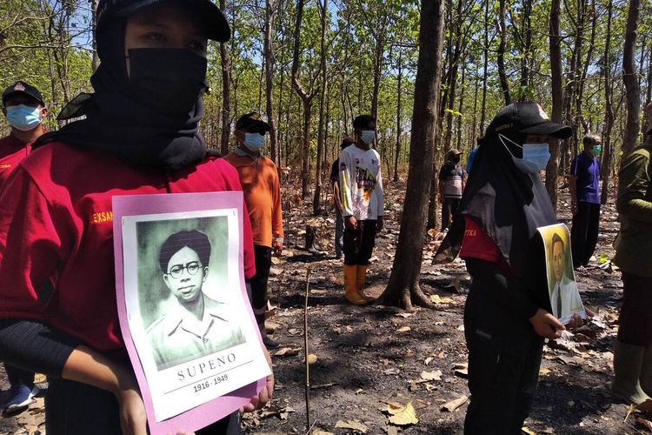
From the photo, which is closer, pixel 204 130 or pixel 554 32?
pixel 554 32

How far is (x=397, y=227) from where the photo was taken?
442 inches

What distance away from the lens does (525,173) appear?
228 cm

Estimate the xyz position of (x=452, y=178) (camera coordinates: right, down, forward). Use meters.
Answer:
(2.94, -0.90, 9.56)

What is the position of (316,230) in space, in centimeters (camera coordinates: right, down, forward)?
(-23, 28, 927)

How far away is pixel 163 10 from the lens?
1.11 metres

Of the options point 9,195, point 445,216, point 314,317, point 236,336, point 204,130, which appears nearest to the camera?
point 9,195

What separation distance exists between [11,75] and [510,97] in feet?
42.3

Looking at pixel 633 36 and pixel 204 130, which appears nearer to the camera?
pixel 633 36

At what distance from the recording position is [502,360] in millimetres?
2096

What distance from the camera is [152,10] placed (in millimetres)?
1098

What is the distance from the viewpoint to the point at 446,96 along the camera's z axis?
10.2m

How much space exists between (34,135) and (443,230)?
863cm

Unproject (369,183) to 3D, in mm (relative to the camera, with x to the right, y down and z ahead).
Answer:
(601, -470, 5629)

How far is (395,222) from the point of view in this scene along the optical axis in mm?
11922

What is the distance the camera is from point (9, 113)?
3480mm

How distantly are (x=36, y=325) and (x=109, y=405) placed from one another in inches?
11.4

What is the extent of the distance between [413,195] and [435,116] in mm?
1012

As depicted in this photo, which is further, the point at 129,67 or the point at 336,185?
the point at 336,185

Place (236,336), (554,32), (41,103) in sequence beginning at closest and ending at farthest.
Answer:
(236,336) → (41,103) → (554,32)

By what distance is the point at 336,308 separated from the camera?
5.54 m

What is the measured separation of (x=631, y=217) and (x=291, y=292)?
14.4 ft

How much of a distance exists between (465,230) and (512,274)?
32cm
